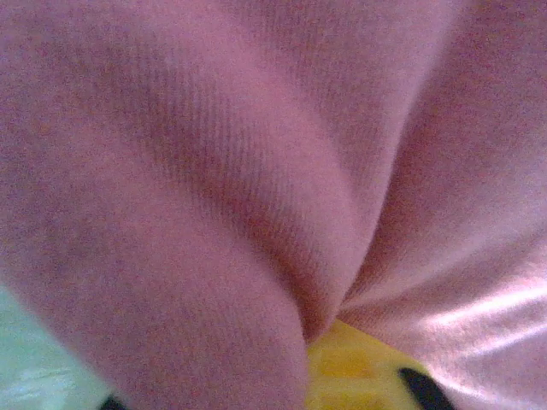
Judging by eye, the point at 378,262 is nine centimetres from the camera.
Measured from the camera, the point at 487,261 is ten centimetres away.
Along the camera's viewing axis, the point at 19,363 is eight centimetres out.
From the lens, the point at 271,149 is about six centimetres away.
